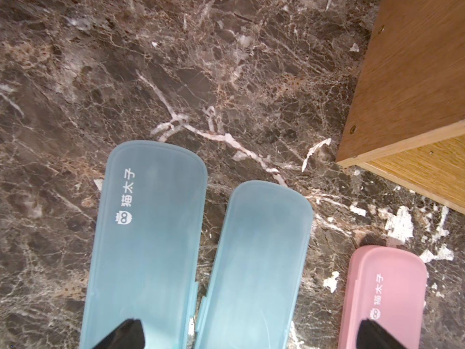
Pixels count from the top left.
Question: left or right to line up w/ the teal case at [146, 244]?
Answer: left

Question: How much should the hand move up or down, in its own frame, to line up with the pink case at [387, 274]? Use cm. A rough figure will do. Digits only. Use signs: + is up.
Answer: -6

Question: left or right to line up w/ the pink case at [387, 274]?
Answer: right

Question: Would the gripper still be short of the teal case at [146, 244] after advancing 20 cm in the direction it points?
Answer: No.

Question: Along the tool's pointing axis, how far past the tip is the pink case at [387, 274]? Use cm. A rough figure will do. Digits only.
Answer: 10

